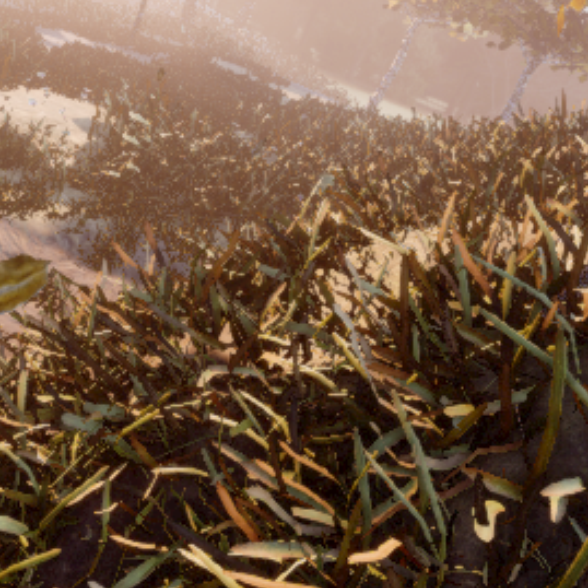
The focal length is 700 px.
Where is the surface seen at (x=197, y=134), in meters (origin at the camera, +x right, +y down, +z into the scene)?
(-2.50, -4.03, 17.54)

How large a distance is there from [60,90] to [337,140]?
852 cm

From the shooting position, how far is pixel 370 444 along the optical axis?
5.03 m

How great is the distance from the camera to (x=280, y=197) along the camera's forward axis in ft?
54.7

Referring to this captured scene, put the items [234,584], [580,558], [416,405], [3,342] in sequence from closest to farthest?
[580,558], [234,584], [416,405], [3,342]

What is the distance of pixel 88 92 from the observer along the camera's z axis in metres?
19.4

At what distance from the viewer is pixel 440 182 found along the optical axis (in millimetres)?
15186

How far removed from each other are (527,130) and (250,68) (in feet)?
89.6

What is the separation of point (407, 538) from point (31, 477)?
340 centimetres

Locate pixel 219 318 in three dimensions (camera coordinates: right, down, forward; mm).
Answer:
(-692, 211, 6223)

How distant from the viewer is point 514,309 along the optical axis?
4040 millimetres

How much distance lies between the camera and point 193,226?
14339mm

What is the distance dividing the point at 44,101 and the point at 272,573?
596 inches

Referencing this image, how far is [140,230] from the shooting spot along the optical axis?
42.0ft

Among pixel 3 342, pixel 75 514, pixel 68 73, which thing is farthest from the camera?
pixel 68 73

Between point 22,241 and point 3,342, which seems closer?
point 3,342

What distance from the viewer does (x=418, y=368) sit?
182 inches

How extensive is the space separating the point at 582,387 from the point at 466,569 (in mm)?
1210

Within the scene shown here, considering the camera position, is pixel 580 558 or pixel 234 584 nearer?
pixel 580 558

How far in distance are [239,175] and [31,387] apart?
33.0 ft

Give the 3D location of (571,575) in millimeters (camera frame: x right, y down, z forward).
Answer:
(1126, 1199, 3322)

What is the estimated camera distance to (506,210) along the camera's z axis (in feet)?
35.4

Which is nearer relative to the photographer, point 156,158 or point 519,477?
point 519,477
